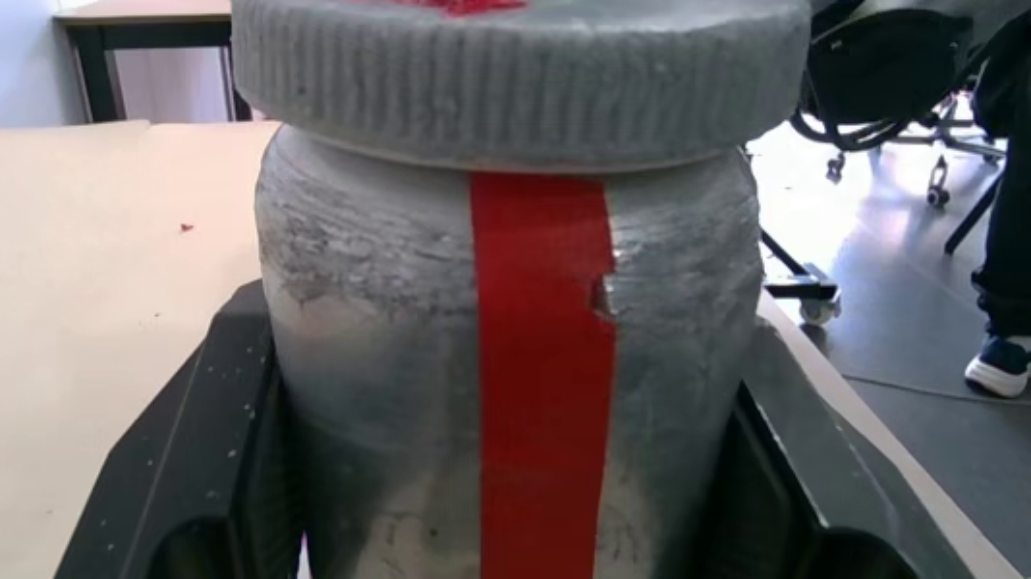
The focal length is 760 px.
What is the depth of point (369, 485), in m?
0.066
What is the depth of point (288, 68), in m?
0.059
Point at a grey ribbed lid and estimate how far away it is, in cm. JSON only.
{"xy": [634, 62], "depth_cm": 5.4}
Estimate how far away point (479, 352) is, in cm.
5.7
